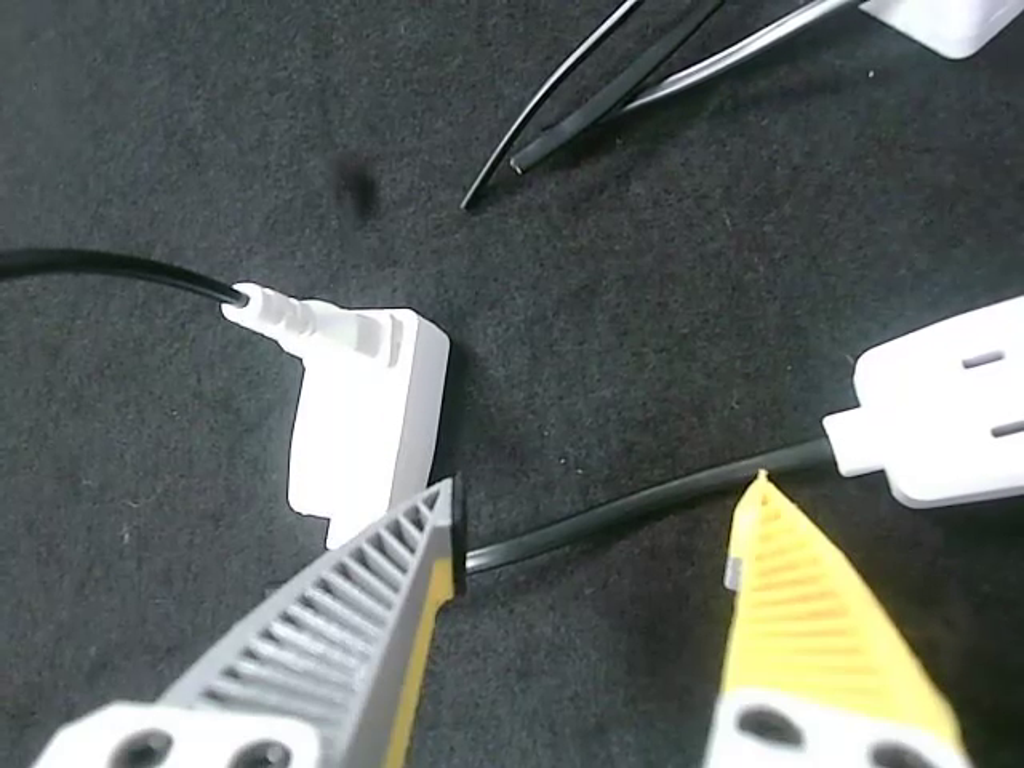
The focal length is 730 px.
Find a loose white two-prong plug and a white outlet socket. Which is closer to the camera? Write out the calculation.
Loose white two-prong plug: pixel (360, 420), depth ≈ 16.2 cm
White outlet socket: pixel (952, 413), depth ≈ 11.9 cm
Comparison: 11.9 < 16.2
Answer: white outlet socket
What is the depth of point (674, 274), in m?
0.16
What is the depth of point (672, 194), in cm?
16.8
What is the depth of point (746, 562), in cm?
11.0
